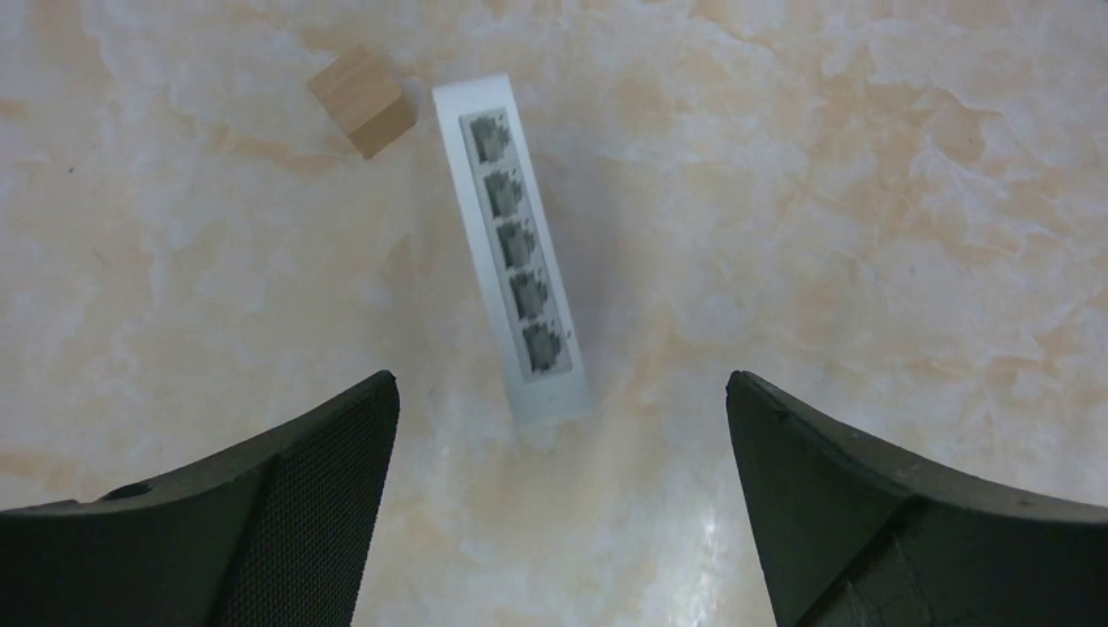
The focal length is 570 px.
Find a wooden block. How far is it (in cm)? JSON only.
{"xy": [356, 90], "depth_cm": 20.1}
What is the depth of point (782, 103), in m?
0.236
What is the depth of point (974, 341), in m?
0.234
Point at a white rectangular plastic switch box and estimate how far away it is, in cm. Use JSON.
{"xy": [474, 103], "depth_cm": 15.8}
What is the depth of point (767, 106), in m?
0.236
